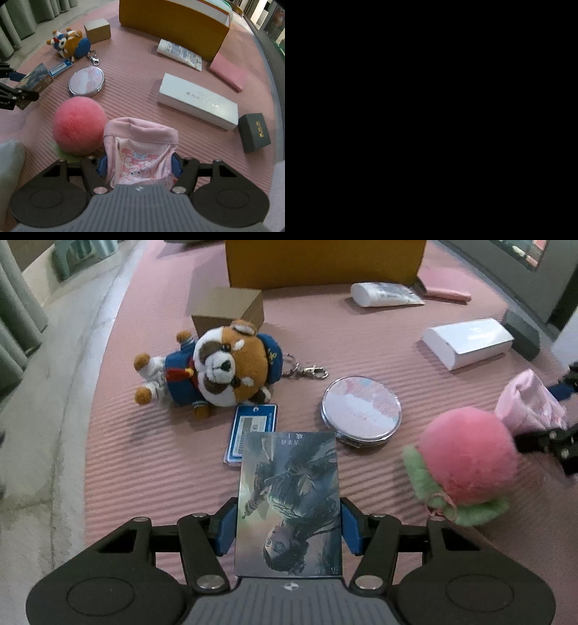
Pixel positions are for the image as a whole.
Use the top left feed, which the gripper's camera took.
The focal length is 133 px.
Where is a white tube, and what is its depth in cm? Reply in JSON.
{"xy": [180, 53], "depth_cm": 25.8}
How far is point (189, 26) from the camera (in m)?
0.234
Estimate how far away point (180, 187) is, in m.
0.062
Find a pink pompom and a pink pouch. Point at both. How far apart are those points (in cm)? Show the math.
Pink pompom: pixel (79, 125), depth: about 11.9 cm
Pink pouch: pixel (140, 151), depth: about 12.1 cm
Difference across the image: about 6.5 cm
Depth difference = 12.1 - 11.9 = 0.2 cm
Distance = sqrt(difference across the image^2 + depth difference^2) = sqrt(6.5^2 + 0.2^2) = 6.5 cm
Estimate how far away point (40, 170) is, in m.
0.148
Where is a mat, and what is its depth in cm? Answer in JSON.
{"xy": [133, 71], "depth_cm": 24.2}
